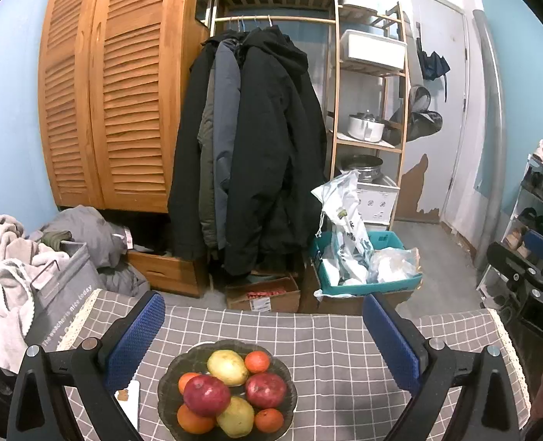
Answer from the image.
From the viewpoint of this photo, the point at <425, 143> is 147.3 cm away.
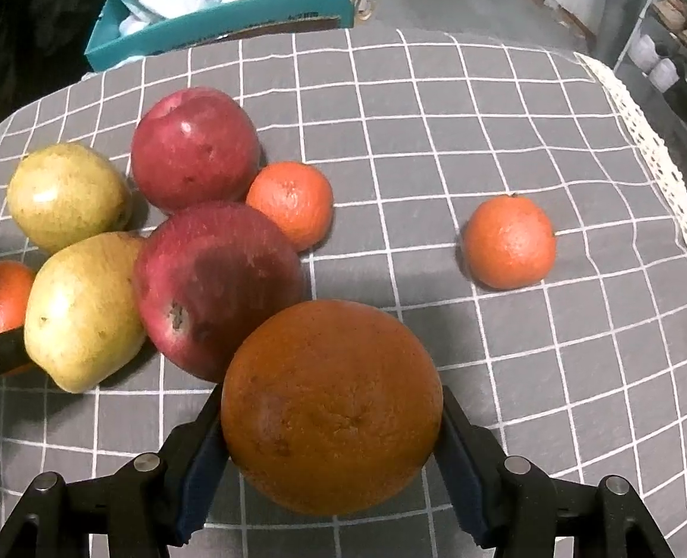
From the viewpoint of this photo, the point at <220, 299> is 11.7 cm away.
